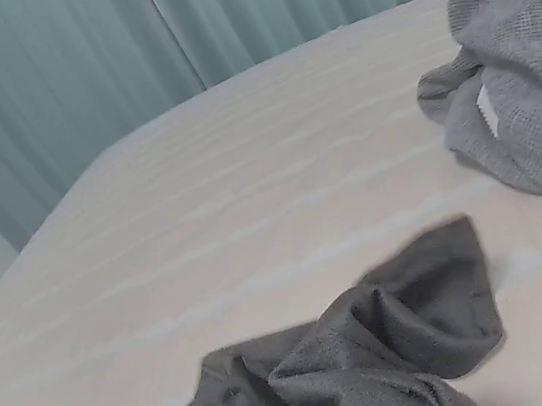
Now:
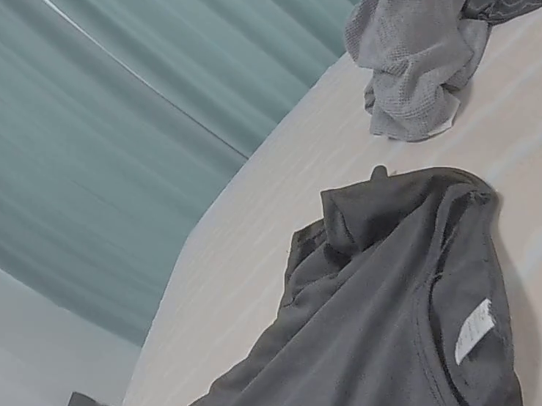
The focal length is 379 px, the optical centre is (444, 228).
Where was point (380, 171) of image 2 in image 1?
[467, 218]
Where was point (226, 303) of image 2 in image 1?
[125, 287]
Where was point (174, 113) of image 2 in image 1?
[148, 7]
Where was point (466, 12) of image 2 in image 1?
out of view
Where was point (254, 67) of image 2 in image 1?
out of view
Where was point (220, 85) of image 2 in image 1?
out of view
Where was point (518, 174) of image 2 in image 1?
out of view
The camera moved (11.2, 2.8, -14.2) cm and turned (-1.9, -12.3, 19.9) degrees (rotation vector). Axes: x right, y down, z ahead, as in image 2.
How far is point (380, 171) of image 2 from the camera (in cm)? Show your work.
In image 1: (467, 218)
Lens distortion: small
Without the rotation = (467, 218) rotated by (1.9, 12.3, -19.9) degrees = (542, 183)
Disparity in x = 542 − 380 = 162 px
Pixels from centre = 542 − 444 = 98 px
Depth = (focal length × move right − pixels from centre × move ahead) ÷ disparity = (379 × 11.2 − 98 × (-14.2)) ÷ 162 = (4244.8 − (-1391.6)) ÷ 162 = 5636.4 ÷ 162 = 34.8 cm
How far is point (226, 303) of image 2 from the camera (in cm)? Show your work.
In image 1: (125, 287)
Lens distortion: too large to triangulate
Estimated depth ≈ 50.5 cm
